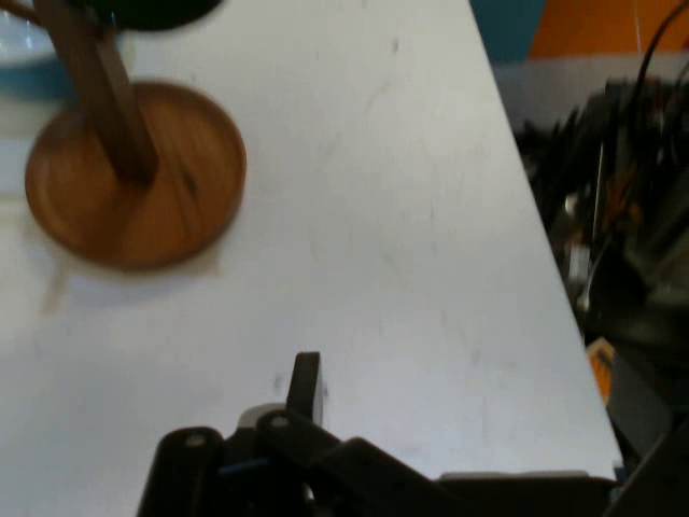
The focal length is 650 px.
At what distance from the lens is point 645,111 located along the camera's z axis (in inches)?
31.22

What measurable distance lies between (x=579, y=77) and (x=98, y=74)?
111.3 centimetres

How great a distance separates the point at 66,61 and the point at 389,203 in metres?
0.22

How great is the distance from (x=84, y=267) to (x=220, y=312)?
0.326 ft

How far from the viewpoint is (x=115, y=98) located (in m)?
0.37

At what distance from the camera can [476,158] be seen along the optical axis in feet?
1.58

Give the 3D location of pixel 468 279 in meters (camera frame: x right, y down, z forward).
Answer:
(0.083, 0.014, 0.439)

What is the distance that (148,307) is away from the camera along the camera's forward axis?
1.405 ft

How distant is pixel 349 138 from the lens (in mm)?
491

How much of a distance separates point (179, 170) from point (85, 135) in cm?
7.2

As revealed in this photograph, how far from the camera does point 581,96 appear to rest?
4.089 feet

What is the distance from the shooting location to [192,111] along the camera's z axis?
1.599ft

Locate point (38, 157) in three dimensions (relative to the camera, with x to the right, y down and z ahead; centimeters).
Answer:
(-21.2, -6.9, 45.4)

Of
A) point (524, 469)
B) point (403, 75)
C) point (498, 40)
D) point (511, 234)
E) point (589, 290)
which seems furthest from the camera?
point (498, 40)

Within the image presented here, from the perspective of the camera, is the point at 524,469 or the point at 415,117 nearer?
the point at 524,469

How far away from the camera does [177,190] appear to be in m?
0.46

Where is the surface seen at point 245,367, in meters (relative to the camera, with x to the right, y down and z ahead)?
(-0.062, 0.069, 0.410)

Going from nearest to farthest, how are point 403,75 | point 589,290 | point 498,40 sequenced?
point 403,75, point 589,290, point 498,40

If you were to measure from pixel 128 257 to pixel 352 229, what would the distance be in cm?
15.1

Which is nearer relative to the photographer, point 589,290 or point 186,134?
point 186,134

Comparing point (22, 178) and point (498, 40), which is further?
point (498, 40)

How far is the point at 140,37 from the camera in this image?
1.757ft

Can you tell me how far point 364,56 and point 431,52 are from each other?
5.4cm
